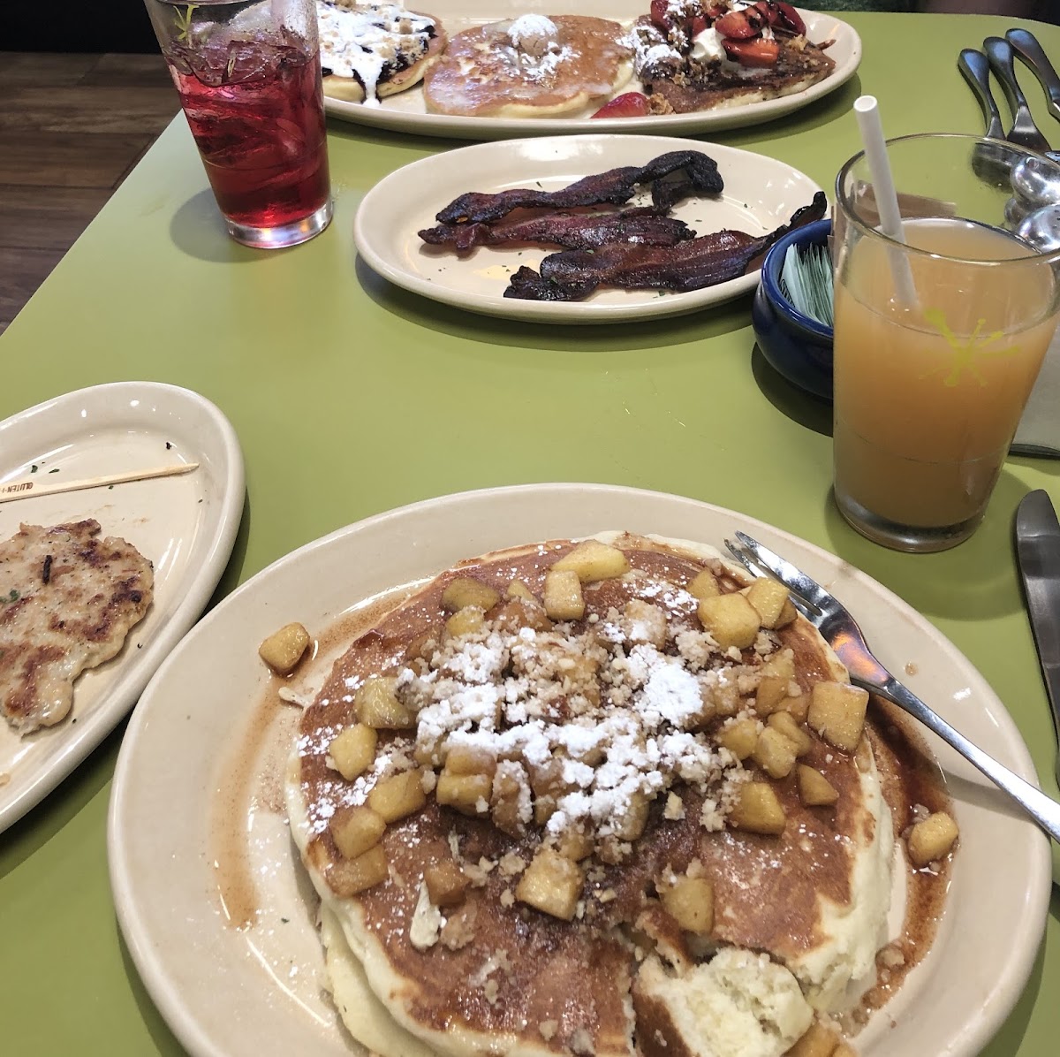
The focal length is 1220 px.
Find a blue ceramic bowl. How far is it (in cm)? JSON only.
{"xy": [789, 324], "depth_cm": 53.6}
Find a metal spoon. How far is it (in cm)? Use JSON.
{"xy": [995, 129], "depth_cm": 70.1}
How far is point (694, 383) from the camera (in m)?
0.58
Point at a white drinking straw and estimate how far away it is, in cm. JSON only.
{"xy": [884, 193], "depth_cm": 45.0}
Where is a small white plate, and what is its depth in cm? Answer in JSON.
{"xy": [553, 170], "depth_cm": 71.0}
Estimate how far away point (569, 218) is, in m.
0.66
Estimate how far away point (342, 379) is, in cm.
59.1
